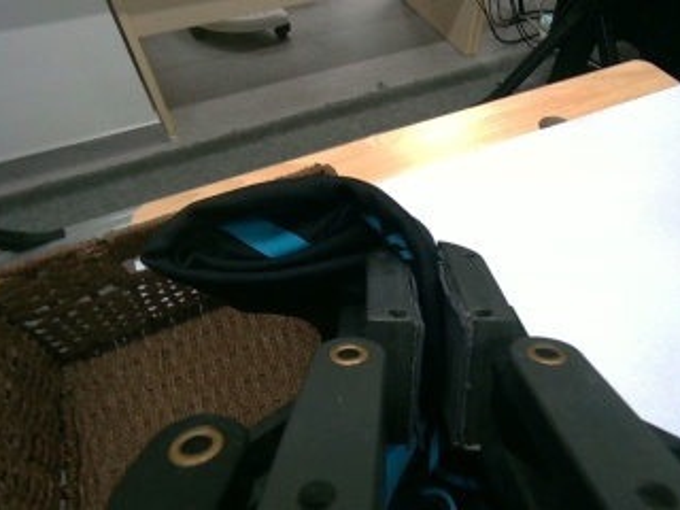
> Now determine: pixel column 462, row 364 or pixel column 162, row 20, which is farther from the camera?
pixel column 162, row 20
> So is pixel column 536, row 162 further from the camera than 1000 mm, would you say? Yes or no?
no
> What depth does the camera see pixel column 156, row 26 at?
1309 mm
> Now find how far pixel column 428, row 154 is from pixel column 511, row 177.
110 mm
